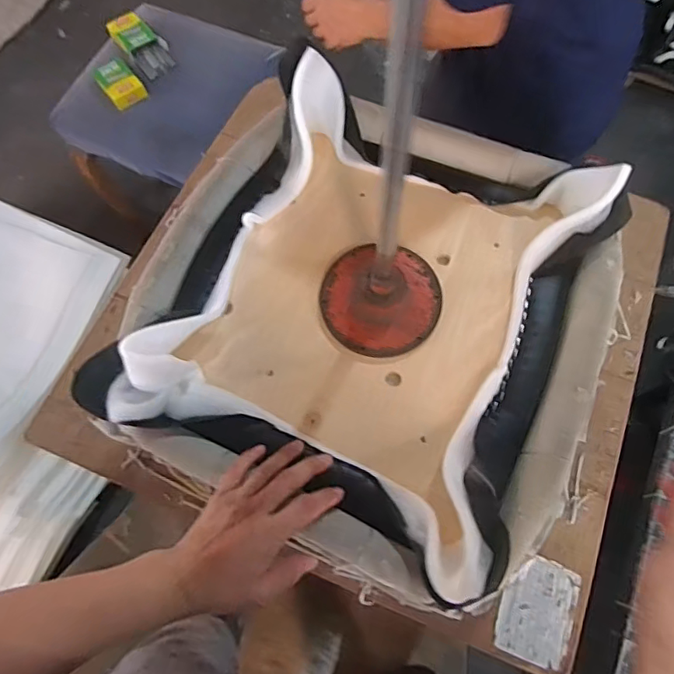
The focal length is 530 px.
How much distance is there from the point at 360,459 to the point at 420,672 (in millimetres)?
884

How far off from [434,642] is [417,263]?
0.985 m

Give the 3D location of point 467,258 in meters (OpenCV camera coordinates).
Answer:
(0.170, -0.102, 0.657)

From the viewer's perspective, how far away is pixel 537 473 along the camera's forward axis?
547mm

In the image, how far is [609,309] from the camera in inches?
23.54

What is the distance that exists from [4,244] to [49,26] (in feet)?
4.949

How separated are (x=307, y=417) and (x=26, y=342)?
78.9 centimetres

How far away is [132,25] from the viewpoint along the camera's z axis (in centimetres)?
127.5

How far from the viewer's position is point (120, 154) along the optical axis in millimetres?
1222

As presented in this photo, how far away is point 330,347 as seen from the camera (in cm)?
62.2

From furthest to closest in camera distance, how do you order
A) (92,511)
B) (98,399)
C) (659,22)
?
1. (659,22)
2. (92,511)
3. (98,399)

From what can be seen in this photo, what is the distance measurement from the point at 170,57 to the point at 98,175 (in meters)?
0.415

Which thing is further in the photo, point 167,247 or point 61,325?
point 61,325

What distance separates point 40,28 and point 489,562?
2.725m

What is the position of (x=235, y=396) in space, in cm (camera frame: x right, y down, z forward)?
(-11.1, 6.5, 60.7)

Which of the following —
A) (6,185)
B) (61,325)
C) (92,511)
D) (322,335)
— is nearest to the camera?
(322,335)

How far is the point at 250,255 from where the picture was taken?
659 mm

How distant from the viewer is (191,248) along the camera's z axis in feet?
2.164

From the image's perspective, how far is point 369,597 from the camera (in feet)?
1.923

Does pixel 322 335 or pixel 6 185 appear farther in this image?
pixel 6 185

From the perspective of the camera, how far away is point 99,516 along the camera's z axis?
5.163 ft

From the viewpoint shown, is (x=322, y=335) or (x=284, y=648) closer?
(x=322, y=335)

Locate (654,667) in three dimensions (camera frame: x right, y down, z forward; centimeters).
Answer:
(24.2, 24.8, 39.4)
